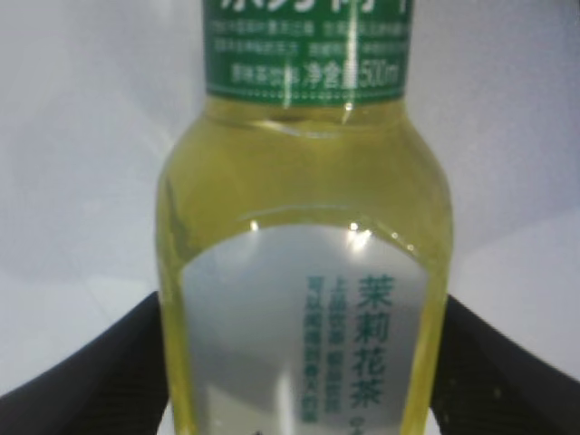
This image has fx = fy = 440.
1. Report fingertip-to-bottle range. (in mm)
43 mm
